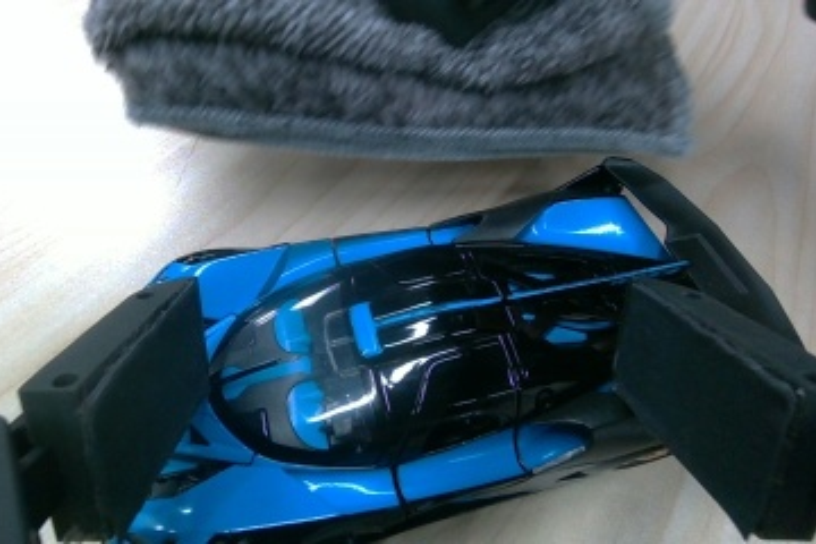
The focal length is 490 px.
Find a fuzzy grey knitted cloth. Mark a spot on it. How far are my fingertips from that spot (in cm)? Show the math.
Where the fingertips would meet: pixel (405, 304), depth ≈ 11.4 cm
Fuzzy grey knitted cloth: pixel (311, 73), depth ≈ 11.7 cm
Forward = object depth - fingertip depth = 11.7 - 11.4 = 0.3 cm
Right of the fingertips ≈ -2.2 cm
Down from the fingertips ≈ -5.5 cm
Straight-line distance = √(forward² + right² + down²) = √(0.3² + (-2.2)² + (-5.5)²) = 5.9 cm
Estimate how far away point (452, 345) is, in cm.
9.3
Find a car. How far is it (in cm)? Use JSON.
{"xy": [413, 402], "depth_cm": 8.9}
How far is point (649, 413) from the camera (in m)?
0.080
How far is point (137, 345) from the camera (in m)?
0.067
